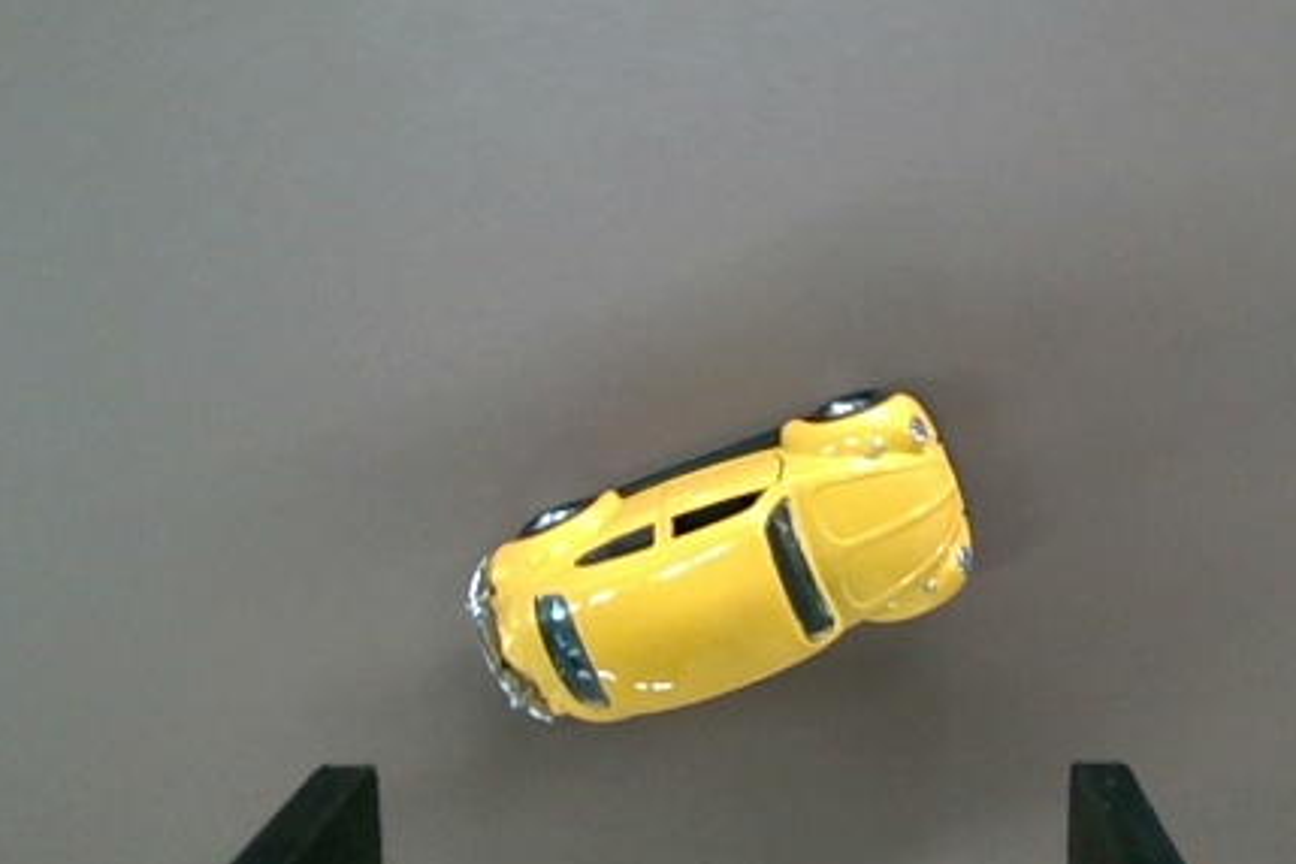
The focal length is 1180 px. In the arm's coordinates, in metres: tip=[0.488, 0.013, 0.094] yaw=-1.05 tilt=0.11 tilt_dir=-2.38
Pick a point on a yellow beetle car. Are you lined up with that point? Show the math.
Yellow beetle car: at (723, 596)
Spot straight below the gripper: (739, 587)
Gap right in the picture ≈ -0.003 m
Gap up in the picture ≈ -0.002 m
Picture right, in the arm's axes = (cos(yaw), sin(yaw)) = (cos(-1.05), sin(-1.05)) = (0.498, -0.867)
Picture up, in the arm's axes = (-sin(yaw), cos(yaw)) = (0.867, 0.498)
Move = gap right · picture right + gap up · picture up = -0.003 · (0.498, -0.867) + (-0.002) · (0.867, 0.498) = (-0.003, 0.002) m
New position = tip + move = (0.488, 0.013) + (-0.003, 0.002) = (0.485, 0.015) m
Distance to move = √((-0.003)² + 0.002²) = 0.004 m
Lined up (within 0.02 m)? 0.004 < 0.02, so yes
